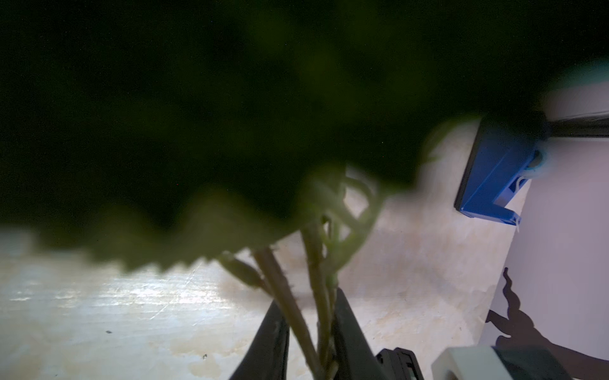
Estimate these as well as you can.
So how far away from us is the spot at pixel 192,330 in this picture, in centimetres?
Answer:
15.3 cm.
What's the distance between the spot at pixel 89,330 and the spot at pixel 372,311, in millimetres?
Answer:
260 mm.
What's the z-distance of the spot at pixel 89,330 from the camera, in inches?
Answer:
4.8 in.
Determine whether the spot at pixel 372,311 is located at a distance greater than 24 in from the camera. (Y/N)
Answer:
N.
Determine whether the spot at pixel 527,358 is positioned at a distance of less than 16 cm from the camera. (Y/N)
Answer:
Y.
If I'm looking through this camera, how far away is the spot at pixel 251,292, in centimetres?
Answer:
17.3 cm.
